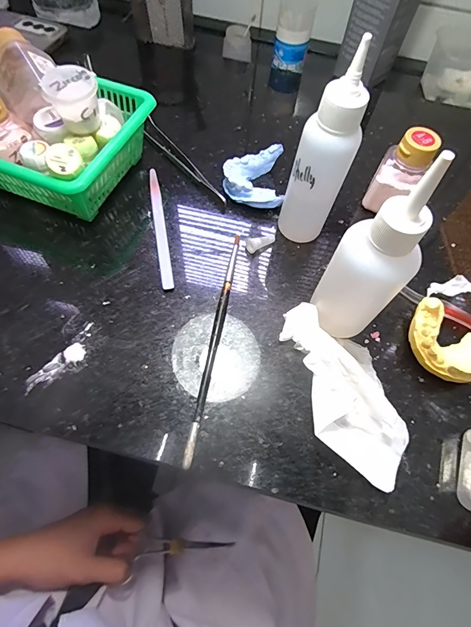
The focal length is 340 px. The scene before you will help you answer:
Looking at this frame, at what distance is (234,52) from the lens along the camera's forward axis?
43.7 centimetres

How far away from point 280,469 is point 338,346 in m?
0.094

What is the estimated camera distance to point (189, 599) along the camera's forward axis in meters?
0.337

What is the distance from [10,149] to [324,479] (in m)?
0.346

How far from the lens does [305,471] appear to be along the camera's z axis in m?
0.221

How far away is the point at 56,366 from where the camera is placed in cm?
24.1

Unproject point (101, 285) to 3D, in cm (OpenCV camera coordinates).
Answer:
(-10.8, -2.3, 27.4)

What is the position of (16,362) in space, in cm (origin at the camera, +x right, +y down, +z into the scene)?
(-15.5, 3.5, 24.1)

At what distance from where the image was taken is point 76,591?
307 millimetres

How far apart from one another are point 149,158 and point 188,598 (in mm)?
443

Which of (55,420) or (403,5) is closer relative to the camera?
(55,420)

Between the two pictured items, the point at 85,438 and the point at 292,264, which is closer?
the point at 85,438

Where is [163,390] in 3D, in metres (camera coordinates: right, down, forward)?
(-0.050, 0.054, 0.238)

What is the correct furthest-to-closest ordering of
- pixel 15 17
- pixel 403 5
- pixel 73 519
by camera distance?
pixel 15 17
pixel 403 5
pixel 73 519

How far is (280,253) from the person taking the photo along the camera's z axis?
30.2 cm

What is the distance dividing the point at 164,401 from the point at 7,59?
308mm

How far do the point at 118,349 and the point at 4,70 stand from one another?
25.6 cm

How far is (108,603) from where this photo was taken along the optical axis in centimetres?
31.1

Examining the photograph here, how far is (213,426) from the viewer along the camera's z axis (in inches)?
9.09

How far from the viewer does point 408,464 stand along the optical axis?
226 millimetres

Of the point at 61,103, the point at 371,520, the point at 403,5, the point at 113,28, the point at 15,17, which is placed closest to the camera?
the point at 371,520

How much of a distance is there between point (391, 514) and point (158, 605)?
0.829ft

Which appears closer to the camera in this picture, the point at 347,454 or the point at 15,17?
the point at 347,454
